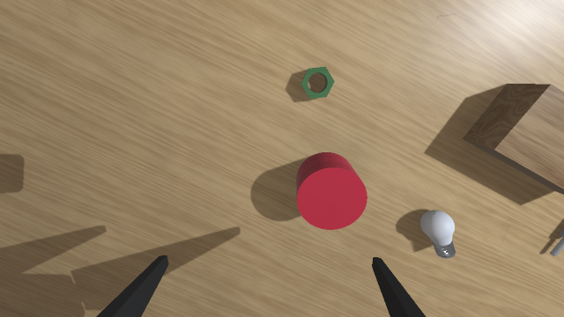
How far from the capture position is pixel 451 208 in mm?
187

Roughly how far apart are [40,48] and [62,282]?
22.3 centimetres

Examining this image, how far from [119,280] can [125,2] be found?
246mm

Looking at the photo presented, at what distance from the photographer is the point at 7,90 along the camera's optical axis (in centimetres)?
17.4

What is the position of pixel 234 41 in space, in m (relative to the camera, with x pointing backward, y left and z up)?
(-0.156, 0.032, 0.079)

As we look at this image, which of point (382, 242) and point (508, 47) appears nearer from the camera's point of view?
point (508, 47)

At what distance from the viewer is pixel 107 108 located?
175 mm

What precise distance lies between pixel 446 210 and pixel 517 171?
0.06m

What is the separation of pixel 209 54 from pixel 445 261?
0.850 feet

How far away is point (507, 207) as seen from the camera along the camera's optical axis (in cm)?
18.5

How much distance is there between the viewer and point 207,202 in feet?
0.65

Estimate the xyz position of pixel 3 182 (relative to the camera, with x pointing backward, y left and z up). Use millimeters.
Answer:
(-201, 243, -21)

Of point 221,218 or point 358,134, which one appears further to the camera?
point 221,218

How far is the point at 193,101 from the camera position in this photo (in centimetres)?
17.0

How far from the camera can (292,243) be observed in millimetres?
206

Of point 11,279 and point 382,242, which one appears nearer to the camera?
point 382,242

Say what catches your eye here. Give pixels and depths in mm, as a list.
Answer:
- cylinder (330, 191): 151 mm
- bulb (439, 232): 170 mm
- block (525, 131): 138 mm
- nut (328, 85): 152 mm

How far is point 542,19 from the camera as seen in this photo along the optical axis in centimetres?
14.4
